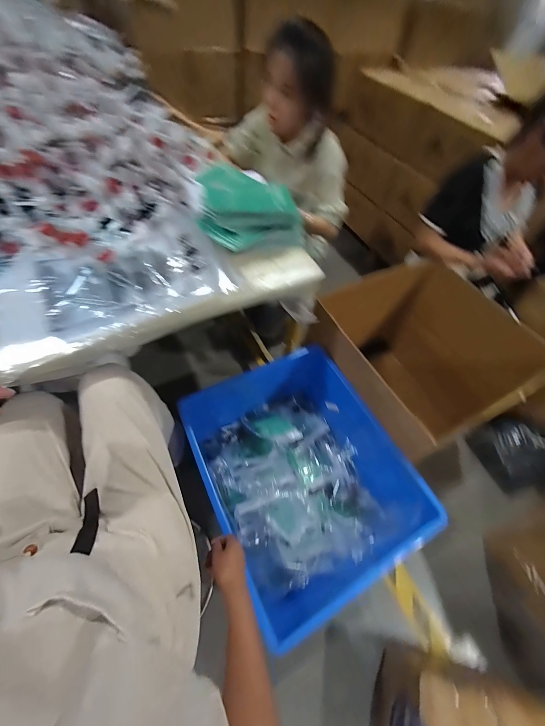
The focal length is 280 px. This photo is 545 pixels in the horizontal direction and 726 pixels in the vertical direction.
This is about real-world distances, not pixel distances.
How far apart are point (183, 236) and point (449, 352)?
1.009 m

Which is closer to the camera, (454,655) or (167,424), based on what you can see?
(167,424)

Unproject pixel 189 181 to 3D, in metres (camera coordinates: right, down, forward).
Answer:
(-0.211, -0.460, 0.698)

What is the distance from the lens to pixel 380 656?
813 mm

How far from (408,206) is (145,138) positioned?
55.80 inches

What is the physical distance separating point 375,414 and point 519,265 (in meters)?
0.740

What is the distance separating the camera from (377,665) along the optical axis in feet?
2.659

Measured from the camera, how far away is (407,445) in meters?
0.898

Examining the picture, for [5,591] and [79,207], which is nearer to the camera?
[5,591]

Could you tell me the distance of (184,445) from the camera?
2.946ft

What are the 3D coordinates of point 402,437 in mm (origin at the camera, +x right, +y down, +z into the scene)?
(429, 246, 912)

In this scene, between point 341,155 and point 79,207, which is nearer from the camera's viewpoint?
point 79,207

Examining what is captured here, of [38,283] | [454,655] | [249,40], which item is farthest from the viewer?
[249,40]

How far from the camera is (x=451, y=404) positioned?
3.430ft

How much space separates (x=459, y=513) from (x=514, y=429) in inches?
16.25

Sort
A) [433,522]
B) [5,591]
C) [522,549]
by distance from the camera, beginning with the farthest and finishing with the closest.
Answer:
1. [522,549]
2. [433,522]
3. [5,591]

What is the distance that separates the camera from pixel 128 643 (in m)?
0.193

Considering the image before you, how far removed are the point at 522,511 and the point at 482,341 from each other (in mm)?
672

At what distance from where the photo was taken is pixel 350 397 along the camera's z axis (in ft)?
3.192

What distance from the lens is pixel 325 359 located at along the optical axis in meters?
0.952

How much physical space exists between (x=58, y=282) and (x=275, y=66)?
2.801ft

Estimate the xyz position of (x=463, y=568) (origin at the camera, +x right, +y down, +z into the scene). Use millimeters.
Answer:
(644, 692, 928)

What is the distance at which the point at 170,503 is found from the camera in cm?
43.2
